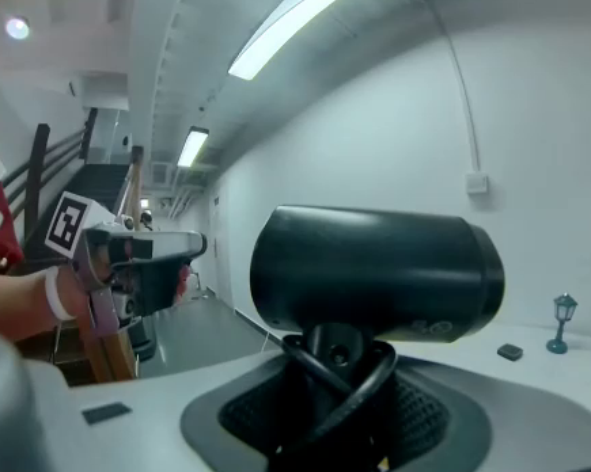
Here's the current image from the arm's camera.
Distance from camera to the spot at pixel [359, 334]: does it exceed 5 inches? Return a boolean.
False
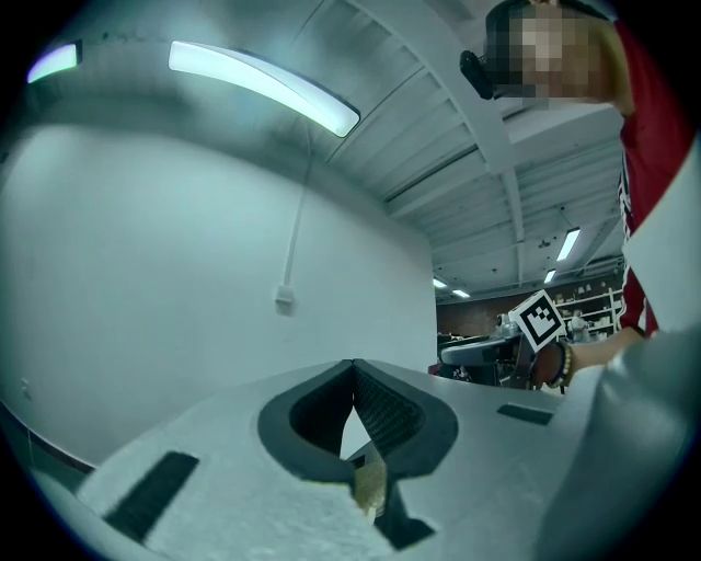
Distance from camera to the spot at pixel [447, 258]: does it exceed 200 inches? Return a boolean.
False
